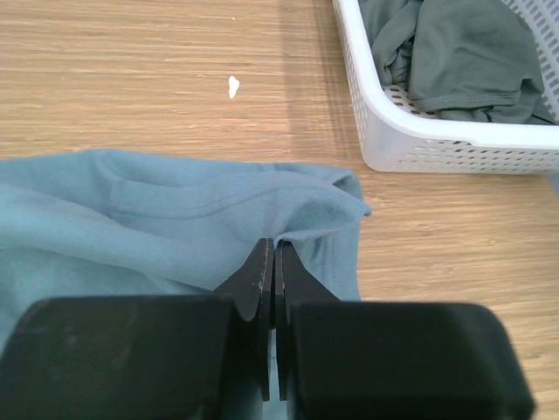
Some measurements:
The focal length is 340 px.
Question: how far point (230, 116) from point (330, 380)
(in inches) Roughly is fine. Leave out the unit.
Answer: 12

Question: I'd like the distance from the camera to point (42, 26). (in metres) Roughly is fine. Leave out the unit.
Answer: 0.34

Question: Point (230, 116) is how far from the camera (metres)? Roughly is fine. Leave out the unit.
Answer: 0.31

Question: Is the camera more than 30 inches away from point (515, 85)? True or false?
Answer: false

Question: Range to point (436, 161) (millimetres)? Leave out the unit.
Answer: 270

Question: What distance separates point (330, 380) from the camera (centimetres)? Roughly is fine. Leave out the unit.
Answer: 3

